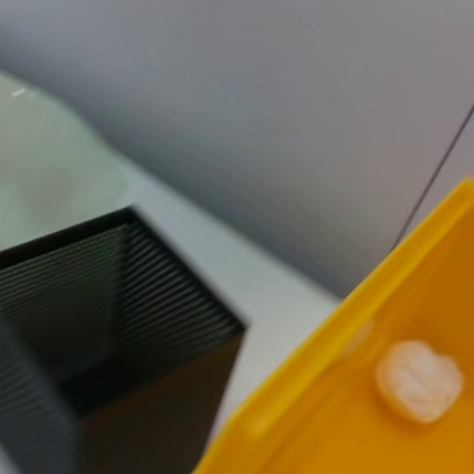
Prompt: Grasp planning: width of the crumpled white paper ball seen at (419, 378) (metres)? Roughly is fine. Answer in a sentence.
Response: To fit around the crumpled white paper ball seen at (419, 378), the fingers should spread 0.04 metres.

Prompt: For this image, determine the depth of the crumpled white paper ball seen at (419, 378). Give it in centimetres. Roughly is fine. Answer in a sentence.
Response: Looking through the camera, the crumpled white paper ball seen at (419, 378) is about 34 centimetres away.

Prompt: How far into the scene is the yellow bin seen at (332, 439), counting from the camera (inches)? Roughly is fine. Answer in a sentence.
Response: The z-distance from the camera to the yellow bin seen at (332, 439) is 13 inches.

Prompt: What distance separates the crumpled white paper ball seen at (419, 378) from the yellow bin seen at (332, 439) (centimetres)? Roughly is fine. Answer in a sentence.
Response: The estimated distance from the yellow bin seen at (332, 439) to the crumpled white paper ball seen at (419, 378) is 6 centimetres.

